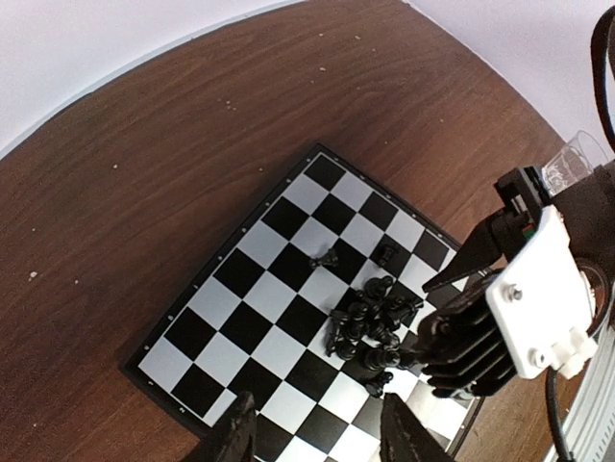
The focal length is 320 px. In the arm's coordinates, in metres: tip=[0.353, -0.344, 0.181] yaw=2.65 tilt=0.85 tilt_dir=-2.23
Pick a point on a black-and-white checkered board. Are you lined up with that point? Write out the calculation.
Black-and-white checkered board: at (246, 327)
Going straight down, the gripper lands at: (282, 387)
Error right in the image ~ -0.030 m
Error up in the image ~ 0.045 m
Image right, in the arm's axes = (cos(yaw), sin(yaw)) = (cos(2.65), sin(2.65)) = (-0.882, 0.472)
Image up, in the arm's axes = (-sin(yaw), cos(yaw)) = (-0.472, -0.882)
Move = error right * image right + error up * image up = -0.030 * (-0.882, 0.472) + 0.045 * (-0.472, -0.882) = (0.005, -0.054) m
New position = tip + move = (0.353, -0.344) + (0.005, -0.054) = (0.358, -0.398) m
Distance to move = sqrt(0.005**2 + (-0.054)**2) = 0.054 m
Lined up (within 0.02 m)? 0.054 >= 0.02, so no
